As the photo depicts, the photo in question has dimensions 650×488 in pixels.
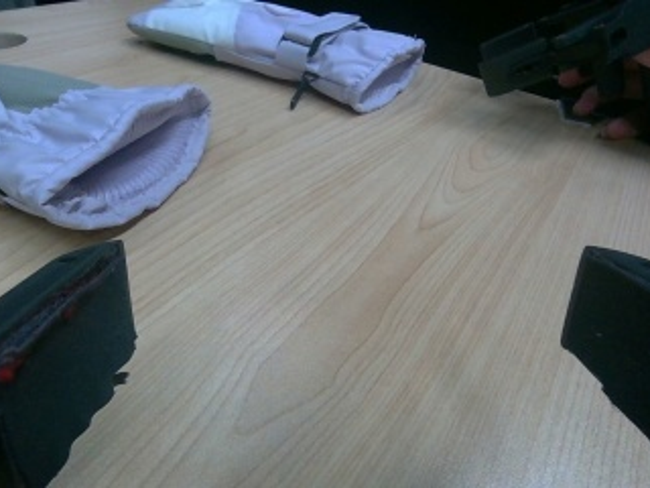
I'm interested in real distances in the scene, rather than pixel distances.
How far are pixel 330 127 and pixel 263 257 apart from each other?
0.137 metres

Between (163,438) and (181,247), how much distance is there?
0.084 metres

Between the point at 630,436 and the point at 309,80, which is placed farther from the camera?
the point at 309,80

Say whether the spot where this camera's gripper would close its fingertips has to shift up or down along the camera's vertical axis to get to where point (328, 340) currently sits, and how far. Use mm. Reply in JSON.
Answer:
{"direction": "down", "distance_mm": 27}

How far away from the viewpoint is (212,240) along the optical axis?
0.191m

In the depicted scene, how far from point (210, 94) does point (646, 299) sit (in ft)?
0.983

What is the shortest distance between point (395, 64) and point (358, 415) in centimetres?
26.2

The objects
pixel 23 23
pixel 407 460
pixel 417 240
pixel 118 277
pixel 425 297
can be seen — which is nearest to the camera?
pixel 118 277

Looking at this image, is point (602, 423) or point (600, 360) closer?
point (600, 360)

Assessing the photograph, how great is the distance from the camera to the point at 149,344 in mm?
146

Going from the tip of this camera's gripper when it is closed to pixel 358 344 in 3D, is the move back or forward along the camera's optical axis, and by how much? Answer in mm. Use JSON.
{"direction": "forward", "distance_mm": 43}

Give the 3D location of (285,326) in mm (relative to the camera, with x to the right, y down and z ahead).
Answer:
(-15, 30, 159)

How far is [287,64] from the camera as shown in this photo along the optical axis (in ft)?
1.049

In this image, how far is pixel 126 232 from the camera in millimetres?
188

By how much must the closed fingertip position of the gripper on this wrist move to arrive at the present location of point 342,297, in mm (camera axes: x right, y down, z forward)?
(2, 14, 60)

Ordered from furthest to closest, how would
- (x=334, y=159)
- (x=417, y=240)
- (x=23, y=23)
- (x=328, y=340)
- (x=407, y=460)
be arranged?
(x=23, y=23), (x=334, y=159), (x=417, y=240), (x=328, y=340), (x=407, y=460)

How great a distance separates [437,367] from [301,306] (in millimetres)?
53

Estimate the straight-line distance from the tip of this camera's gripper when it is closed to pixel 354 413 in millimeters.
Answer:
50

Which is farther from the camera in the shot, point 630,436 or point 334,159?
point 334,159

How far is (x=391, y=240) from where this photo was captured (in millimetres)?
206

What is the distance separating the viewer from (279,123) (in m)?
0.289

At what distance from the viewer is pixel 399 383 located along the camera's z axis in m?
0.147

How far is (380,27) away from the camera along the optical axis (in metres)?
0.508

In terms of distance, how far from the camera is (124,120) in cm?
18.4

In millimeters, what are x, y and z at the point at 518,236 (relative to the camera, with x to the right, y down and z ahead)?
(95, -4, 220)

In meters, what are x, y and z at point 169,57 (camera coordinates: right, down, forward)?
(-0.131, -0.156, 0.364)

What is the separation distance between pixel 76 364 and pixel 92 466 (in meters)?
0.065
